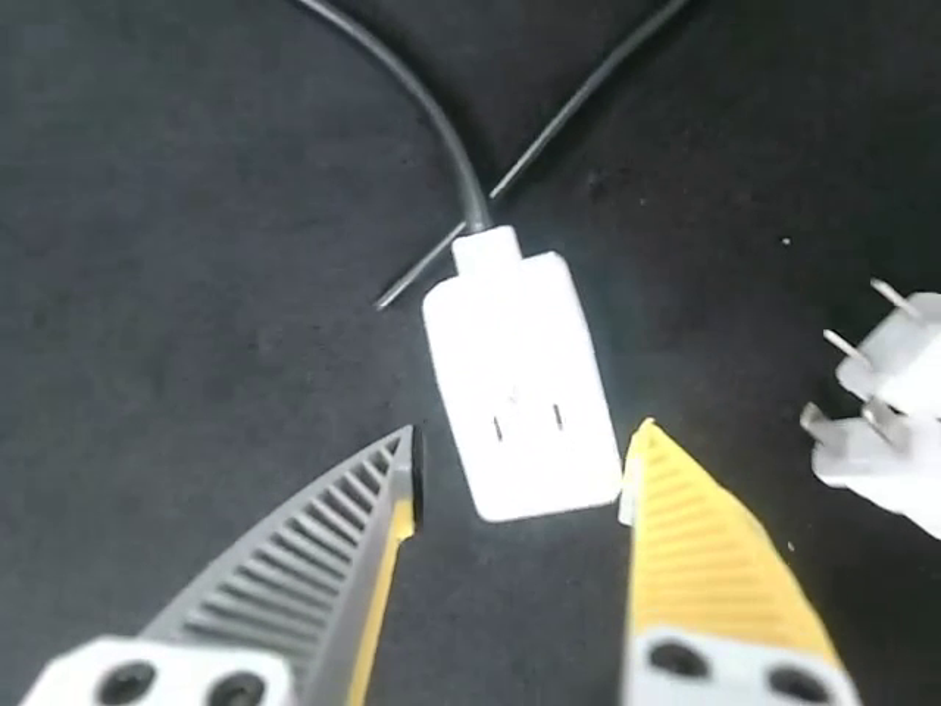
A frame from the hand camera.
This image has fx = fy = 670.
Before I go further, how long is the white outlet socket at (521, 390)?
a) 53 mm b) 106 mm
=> a) 53 mm
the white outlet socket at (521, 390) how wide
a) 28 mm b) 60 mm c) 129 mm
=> a) 28 mm
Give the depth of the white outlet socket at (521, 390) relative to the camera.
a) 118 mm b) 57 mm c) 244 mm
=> a) 118 mm
